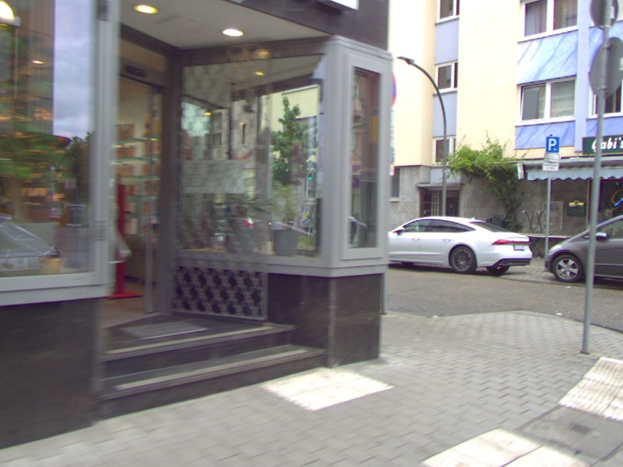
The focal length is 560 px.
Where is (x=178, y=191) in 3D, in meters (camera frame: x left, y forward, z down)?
(1.26, 5.24, -0.38)

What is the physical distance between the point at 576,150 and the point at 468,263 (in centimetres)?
675

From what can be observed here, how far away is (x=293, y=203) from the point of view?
19.4 feet

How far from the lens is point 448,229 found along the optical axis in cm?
1483

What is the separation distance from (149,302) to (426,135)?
19.0 meters

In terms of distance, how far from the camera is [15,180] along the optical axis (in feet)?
10.4

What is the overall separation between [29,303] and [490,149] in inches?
755

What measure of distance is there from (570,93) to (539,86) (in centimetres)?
107

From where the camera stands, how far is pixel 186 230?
5.34 meters

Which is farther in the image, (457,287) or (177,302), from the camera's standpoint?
(457,287)

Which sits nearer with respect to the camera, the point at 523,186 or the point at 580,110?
the point at 580,110

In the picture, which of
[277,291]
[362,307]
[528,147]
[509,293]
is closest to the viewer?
[277,291]

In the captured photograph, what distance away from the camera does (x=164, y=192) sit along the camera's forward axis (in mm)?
5240

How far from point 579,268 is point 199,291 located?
1015cm

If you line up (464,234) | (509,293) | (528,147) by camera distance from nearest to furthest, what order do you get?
(509,293) → (464,234) → (528,147)

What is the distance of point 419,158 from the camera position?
22.7 meters

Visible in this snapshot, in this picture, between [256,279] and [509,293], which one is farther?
[509,293]

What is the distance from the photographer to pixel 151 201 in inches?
204

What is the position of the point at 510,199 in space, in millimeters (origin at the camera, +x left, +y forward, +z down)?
(-6692, 19731, -1129)

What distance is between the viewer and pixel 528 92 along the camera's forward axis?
23.4 metres

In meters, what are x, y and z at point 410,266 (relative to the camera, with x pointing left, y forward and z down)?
(-2.80, 16.44, 0.91)

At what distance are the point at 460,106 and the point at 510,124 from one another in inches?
79.8

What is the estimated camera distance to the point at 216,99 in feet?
17.7
